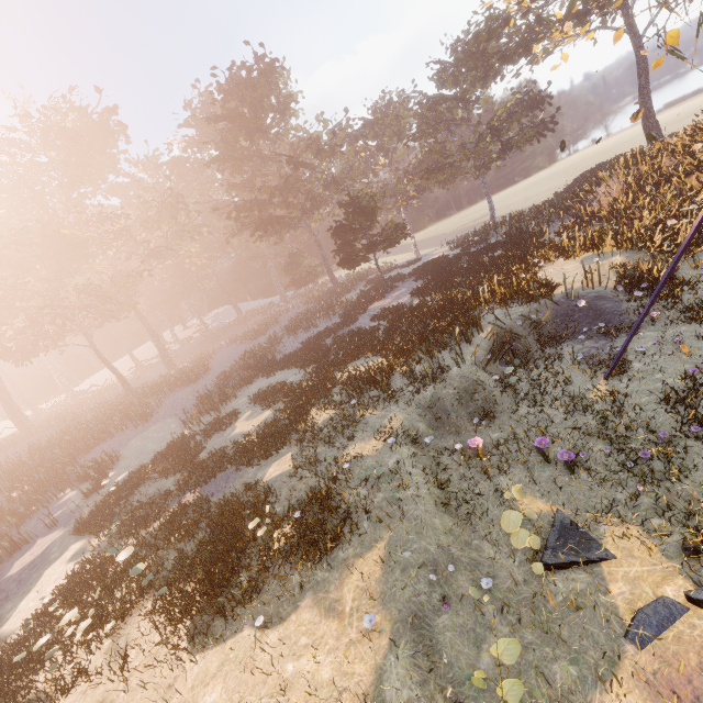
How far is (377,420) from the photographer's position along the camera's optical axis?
42.4 feet

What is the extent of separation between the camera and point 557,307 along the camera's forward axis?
14.5 m

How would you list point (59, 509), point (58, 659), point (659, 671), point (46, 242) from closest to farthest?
point (659, 671) < point (58, 659) < point (59, 509) < point (46, 242)

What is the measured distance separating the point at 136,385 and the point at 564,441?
184 feet

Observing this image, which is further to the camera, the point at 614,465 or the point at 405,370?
the point at 405,370

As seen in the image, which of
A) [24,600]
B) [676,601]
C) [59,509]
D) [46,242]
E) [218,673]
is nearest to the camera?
[676,601]

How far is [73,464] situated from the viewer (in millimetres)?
26344

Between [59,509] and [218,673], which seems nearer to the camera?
[218,673]

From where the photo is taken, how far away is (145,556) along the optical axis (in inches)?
474

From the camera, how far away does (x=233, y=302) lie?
74438 millimetres

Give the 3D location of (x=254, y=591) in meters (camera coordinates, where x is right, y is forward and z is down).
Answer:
(-2.35, 8.51, 5.81)

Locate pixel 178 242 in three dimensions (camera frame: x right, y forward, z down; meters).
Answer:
(-25.02, 50.84, -15.81)

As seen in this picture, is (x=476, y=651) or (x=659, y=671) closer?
(x=659, y=671)

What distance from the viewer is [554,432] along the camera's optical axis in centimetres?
988

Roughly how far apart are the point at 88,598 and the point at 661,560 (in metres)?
15.2

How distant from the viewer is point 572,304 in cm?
1408

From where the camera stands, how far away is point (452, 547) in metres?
7.51

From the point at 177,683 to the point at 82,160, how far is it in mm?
55498

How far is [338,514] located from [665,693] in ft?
21.5

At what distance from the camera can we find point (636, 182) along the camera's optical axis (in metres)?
19.6

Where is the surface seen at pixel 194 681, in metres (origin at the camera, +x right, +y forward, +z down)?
(-3.23, 7.25, 6.80)

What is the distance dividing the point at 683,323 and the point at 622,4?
36316 millimetres

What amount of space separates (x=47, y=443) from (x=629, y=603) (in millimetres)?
42291
